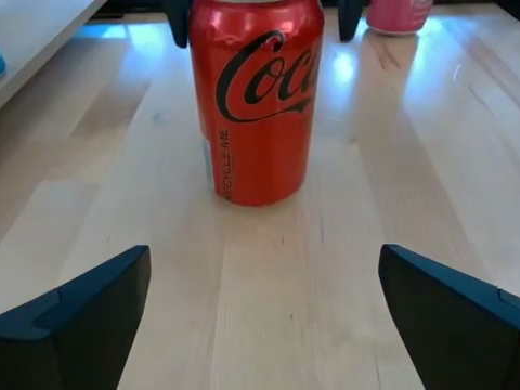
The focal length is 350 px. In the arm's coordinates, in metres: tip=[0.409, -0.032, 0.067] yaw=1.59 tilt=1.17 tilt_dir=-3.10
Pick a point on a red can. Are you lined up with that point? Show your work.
Red can: at (256, 39)
Going straight down, the gripper lands at: (254, 360)
Error right in the image ≈ 0.005 m
Error up in the image ≈ 0.090 m
Image right, in the arm's axes = (cos(yaw), sin(yaw)) = (cos(1.59), sin(1.59)) = (-0.019, 1.000)
Image up, in the arm's axes = (-sin(yaw), cos(yaw)) = (-1.000, -0.019)
Move = error right * image right + error up * image up = 0.005 * (-0.019, 1.000) + 0.090 * (-1.000, -0.019) = (-0.090, 0.003) m
Target = tip + move = (0.409, -0.032) + (-0.090, 0.003) = (0.319, -0.029) m
Distance to move = sqrt((-0.090)^2 + 0.003^2) = 0.090 m
Lined up (within 0.02 m)? 0.090 >= 0.02, so no
